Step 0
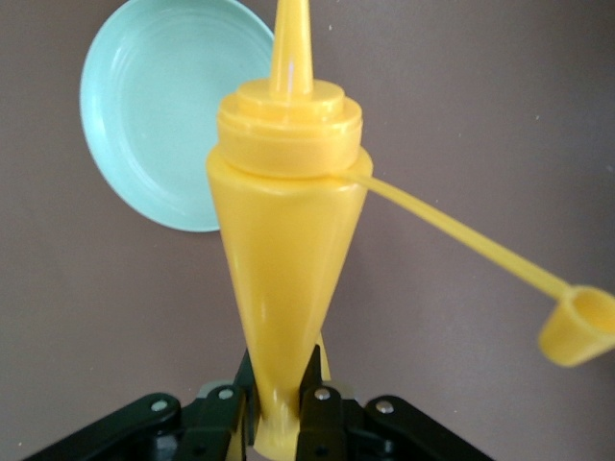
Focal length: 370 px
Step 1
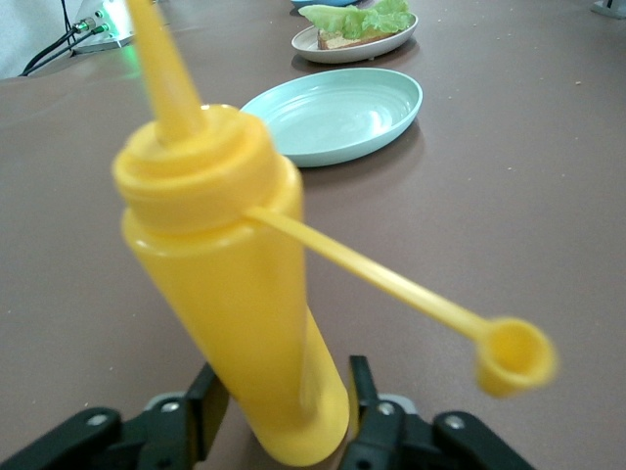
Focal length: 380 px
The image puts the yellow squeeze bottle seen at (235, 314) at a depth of 3.6 inches.
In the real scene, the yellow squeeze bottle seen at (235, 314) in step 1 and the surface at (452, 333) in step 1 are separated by 5.8 inches, point to point.
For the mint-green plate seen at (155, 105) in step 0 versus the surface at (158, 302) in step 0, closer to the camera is the mint-green plate seen at (155, 105) in step 0.
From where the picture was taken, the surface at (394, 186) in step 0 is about 13.1 inches away.
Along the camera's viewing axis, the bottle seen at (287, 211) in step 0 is 3.6 inches out.
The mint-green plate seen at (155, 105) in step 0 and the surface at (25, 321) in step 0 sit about 12.2 inches from each other.
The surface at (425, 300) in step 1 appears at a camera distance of 3.2 inches.
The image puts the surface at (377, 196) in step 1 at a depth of 12.0 inches.
